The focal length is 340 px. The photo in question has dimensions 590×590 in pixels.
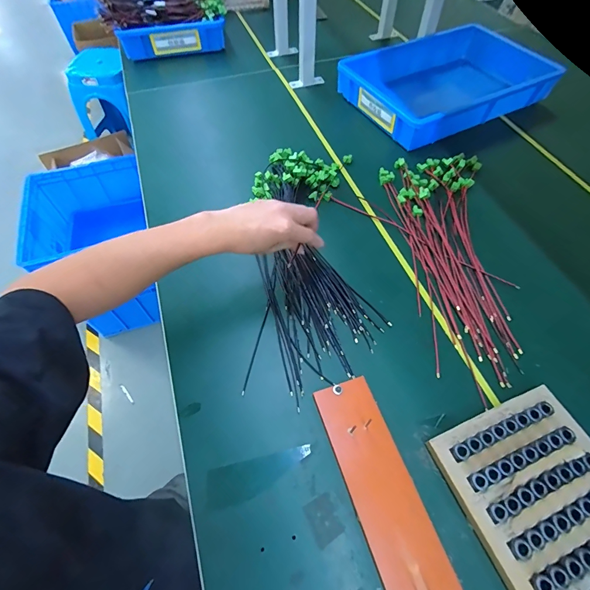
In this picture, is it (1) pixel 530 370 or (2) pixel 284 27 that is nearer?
(1) pixel 530 370

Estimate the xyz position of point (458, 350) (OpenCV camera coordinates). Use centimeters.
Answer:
(22.6, 7.7, 47.3)

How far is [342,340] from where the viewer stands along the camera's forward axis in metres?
0.485

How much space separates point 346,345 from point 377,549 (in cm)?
23.2

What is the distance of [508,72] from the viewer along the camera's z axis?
86.5 centimetres

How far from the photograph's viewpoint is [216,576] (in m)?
0.347

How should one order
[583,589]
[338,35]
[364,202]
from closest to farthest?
[583,589], [364,202], [338,35]

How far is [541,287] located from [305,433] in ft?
1.508

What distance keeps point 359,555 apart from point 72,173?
4.010 ft

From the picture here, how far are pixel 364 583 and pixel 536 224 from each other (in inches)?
25.36

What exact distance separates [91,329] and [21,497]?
114.0 centimetres

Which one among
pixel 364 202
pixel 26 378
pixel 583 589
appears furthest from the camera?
pixel 364 202

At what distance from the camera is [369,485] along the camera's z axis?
38.1cm

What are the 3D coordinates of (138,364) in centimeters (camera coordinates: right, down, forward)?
(-52.7, 23.3, 114.8)

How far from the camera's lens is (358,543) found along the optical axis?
35.9 centimetres

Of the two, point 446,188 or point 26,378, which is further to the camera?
point 446,188

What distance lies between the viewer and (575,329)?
0.515 metres

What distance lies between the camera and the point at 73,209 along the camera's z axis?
1110 millimetres

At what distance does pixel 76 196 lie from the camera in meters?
1.097

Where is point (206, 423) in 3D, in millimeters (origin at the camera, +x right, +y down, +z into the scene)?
(-110, 160, 425)

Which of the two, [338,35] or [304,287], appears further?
[338,35]

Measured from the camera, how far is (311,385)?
1.472ft

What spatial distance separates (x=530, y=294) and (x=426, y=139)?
36.4cm
